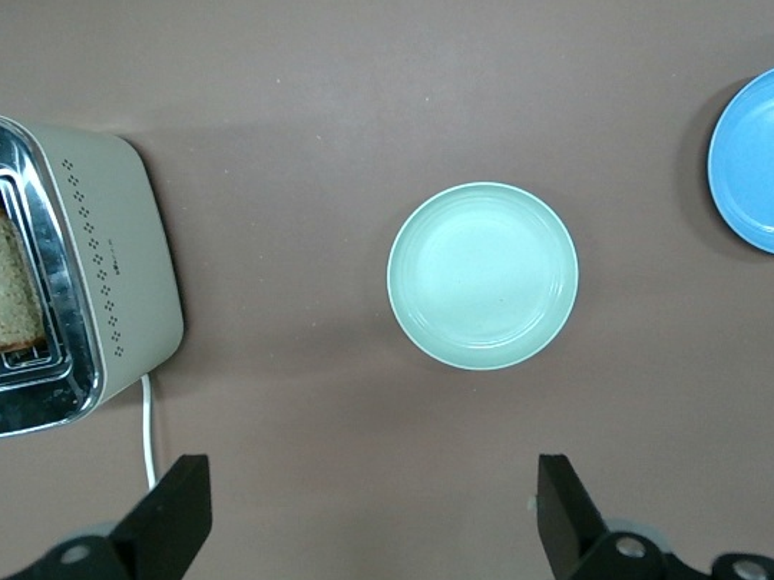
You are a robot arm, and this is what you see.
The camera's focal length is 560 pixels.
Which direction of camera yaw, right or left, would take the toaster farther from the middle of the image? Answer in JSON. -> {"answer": "right"}
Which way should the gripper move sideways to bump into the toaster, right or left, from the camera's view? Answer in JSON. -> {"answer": "left"}
